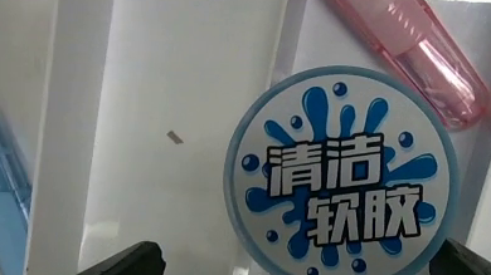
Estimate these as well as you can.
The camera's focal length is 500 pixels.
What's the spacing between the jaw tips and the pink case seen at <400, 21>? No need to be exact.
Roughly 4 inches.

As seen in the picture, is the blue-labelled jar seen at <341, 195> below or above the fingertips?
The blue-labelled jar seen at <341, 195> appears above the fingertips in the picture.

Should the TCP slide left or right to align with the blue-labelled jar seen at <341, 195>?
Confirmed: right.

